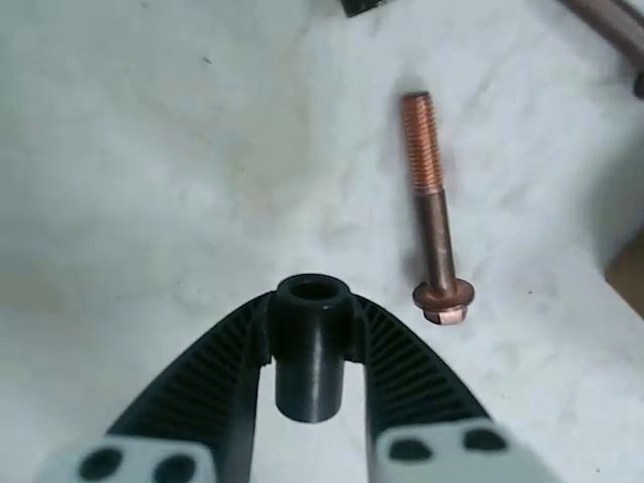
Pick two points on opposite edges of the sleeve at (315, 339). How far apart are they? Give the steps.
Physical size ~ 4.2 cm
Edges: (313, 273), (319, 422)
Size in pixels = sqrt((319 - 313)**2 + (422 - 273)**2) = 149 px
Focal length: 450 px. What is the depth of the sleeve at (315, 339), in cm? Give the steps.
Distance from the camera = focal length * physical size / size in pixels = 450 * 4.2 / 149 = 12.7 cm
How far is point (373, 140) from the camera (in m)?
0.14
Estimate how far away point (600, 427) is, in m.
0.18
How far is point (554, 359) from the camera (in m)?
0.17
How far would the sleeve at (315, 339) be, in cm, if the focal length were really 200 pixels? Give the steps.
Distance from the camera = focal length * physical size / size in pixels = 200 * 4.2 / 149 = 5.6 cm
